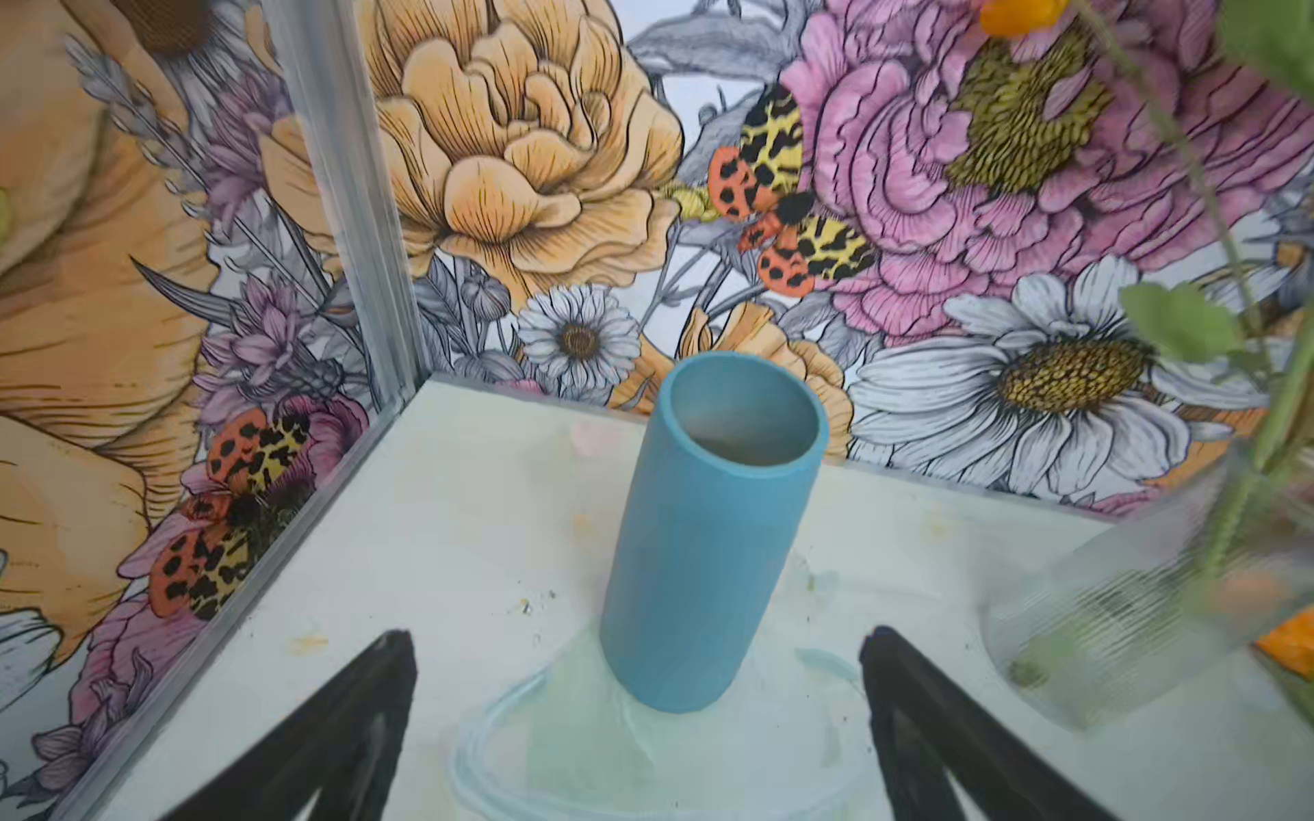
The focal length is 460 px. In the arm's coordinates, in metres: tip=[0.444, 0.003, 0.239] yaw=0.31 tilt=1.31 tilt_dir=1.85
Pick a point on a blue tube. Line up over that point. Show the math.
Blue tube: at (711, 541)
Where the gripper would land: below the picture
Error right in the picture ≈ 0.035 m
Error up in the picture ≈ 0.064 m
Picture right, in the arm's axes = (cos(yaw), sin(yaw)) = (cos(0.31), sin(0.31)) = (0.952, 0.305)
Picture up, in the arm's axes = (-sin(yaw), cos(yaw)) = (-0.305, 0.952)
Move = error right × picture right + error up × picture up = 0.035 × (0.952, 0.305) + 0.064 × (-0.305, 0.952) = (0.014, 0.072) m
Goal = tip + move = (0.444, 0.003) + (0.014, 0.072) = (0.458, 0.075) m
Distance to move = √(0.014² + 0.072²) = 0.073 m
Lined up to begin with (within 0.02 m)? 0.073 ≥ 0.02, so no
